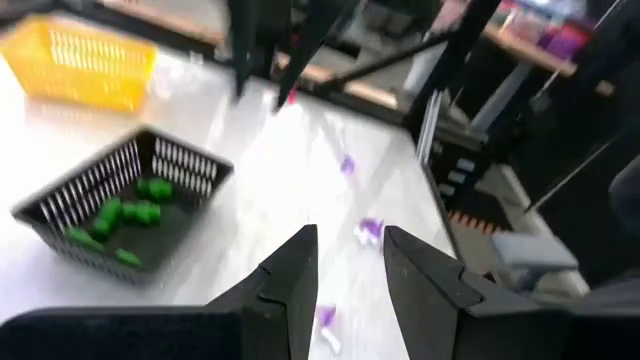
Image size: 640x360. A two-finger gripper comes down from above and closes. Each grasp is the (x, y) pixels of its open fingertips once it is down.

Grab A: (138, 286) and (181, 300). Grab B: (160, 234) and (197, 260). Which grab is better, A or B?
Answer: B

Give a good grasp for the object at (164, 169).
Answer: [[129, 233], [139, 200]]

